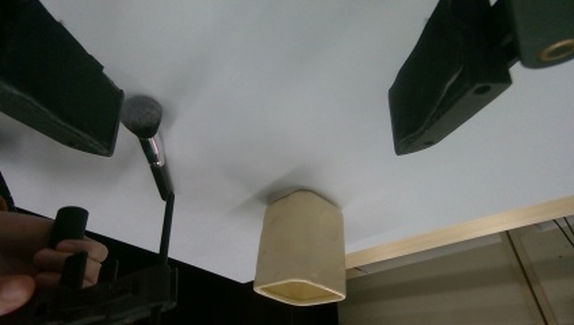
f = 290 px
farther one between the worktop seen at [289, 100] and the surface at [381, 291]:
surface at [381, 291]
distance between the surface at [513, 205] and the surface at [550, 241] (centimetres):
115.9
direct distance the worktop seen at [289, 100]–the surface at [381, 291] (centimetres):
162.8
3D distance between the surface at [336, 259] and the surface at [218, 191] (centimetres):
16.5
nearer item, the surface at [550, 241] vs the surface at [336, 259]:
surface at [336, 259]
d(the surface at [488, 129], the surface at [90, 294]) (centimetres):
32.8
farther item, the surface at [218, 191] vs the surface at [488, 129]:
surface at [218, 191]
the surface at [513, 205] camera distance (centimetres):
33.7
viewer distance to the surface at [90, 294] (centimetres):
18.5
